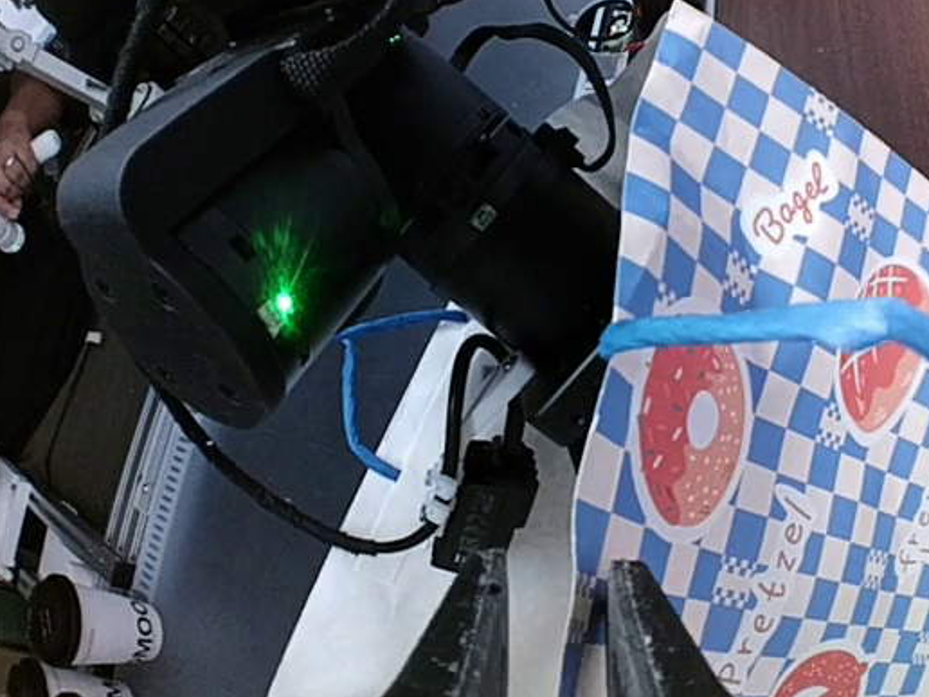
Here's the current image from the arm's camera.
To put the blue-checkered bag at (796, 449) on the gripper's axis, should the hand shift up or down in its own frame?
down
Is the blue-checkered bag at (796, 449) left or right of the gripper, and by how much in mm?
right: 66 millimeters
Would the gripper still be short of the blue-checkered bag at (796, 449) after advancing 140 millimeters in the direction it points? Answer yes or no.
no
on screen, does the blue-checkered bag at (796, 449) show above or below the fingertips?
above
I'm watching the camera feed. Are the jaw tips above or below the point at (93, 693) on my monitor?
above
